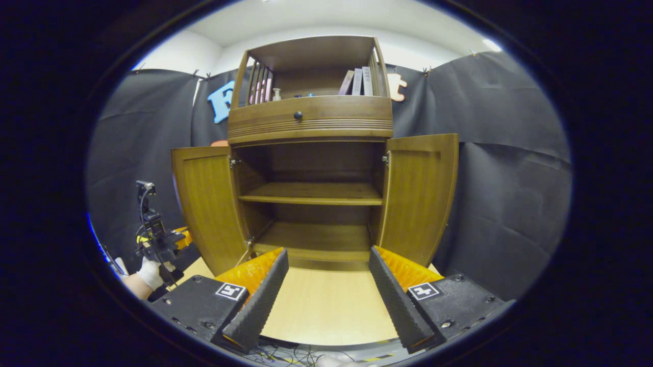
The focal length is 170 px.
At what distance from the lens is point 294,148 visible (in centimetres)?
88.3

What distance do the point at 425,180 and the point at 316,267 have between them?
0.62 meters

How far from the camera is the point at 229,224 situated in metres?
0.53

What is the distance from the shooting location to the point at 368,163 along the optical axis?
0.88 m

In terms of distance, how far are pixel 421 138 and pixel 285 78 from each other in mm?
940

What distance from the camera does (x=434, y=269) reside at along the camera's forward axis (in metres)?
0.55

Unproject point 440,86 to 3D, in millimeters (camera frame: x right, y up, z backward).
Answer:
(868, 891, -793)

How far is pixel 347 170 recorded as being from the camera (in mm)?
901

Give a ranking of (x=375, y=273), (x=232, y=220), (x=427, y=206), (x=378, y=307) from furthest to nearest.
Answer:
(x=232, y=220) > (x=378, y=307) > (x=427, y=206) > (x=375, y=273)

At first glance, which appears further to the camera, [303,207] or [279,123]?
[303,207]

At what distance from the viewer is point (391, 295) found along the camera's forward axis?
7.9 cm

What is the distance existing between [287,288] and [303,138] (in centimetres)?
62.7

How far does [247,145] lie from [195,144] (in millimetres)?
752

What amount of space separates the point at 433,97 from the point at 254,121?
1330mm

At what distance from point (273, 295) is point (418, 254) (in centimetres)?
30.8

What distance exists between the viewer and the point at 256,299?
0.07 m

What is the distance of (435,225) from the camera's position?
23.3cm

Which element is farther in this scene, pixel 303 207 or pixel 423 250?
pixel 303 207

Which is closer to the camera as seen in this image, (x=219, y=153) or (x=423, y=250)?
(x=423, y=250)

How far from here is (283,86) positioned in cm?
78.5

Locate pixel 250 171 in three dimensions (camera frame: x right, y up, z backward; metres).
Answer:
(-0.353, 0.084, -0.681)

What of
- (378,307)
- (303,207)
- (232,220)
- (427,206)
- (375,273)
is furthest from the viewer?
(303,207)

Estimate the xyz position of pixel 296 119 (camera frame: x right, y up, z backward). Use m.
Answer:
(-0.096, 0.239, -0.452)
